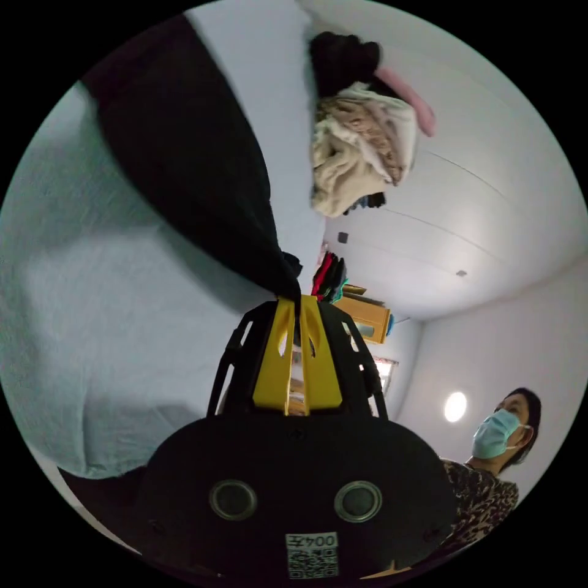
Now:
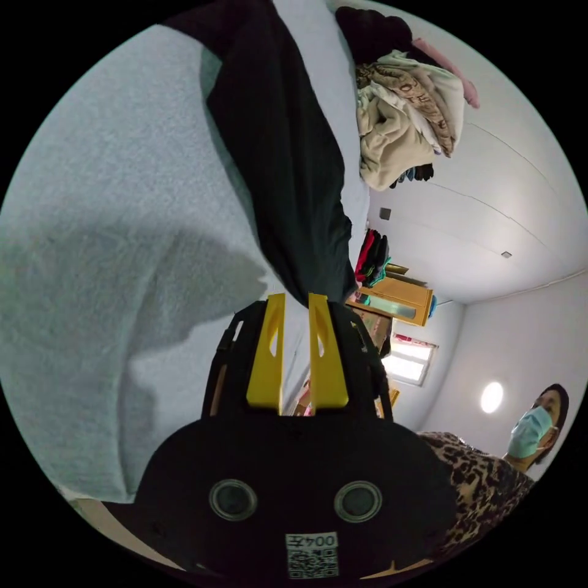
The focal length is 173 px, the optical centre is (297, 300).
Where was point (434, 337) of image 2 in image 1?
[394, 353]
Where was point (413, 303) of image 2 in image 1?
[371, 322]
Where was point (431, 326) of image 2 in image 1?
[390, 343]
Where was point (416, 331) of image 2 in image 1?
[375, 348]
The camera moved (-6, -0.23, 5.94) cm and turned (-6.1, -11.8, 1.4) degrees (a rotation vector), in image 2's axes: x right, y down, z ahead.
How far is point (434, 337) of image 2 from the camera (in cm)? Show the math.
In image 1: (394, 353)
Lens distortion: too large to triangulate
Depth ≈ 268.3 cm
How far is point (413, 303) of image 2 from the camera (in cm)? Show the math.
In image 1: (371, 322)
Lens distortion: too large to triangulate
Depth ≈ 237.7 cm
